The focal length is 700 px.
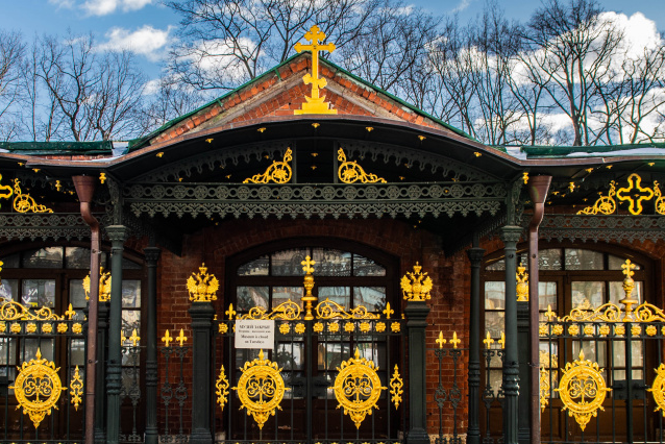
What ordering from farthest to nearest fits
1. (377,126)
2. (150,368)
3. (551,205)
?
1. (551,205)
2. (150,368)
3. (377,126)

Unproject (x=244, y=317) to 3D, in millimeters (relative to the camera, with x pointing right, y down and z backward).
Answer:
(-962, 1040, -7568)

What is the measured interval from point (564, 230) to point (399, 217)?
2.55 m

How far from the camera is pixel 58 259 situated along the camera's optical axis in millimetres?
9937

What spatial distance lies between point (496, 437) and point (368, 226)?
3.36 m

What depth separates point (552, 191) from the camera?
7.20 m

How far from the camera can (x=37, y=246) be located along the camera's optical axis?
32.3 ft

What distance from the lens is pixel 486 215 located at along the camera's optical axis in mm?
7528

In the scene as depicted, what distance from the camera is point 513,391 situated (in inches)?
259

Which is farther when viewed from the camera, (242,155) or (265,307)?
(265,307)

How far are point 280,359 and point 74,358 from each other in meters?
2.98

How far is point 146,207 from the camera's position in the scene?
22.1 feet

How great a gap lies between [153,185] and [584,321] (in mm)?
4631

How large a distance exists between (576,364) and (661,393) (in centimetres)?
94

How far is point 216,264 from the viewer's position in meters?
9.64

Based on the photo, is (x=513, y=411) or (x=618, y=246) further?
(x=618, y=246)

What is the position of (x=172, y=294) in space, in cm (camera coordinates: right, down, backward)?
(-222, 101, -962)

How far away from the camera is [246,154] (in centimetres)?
660

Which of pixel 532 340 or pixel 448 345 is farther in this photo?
pixel 448 345

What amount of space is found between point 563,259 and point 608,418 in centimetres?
230

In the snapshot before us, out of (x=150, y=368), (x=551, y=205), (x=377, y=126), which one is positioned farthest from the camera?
(x=551, y=205)

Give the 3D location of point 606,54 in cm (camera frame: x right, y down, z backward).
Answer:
(1108, -676, -2910)

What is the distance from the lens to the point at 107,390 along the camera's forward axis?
251 inches
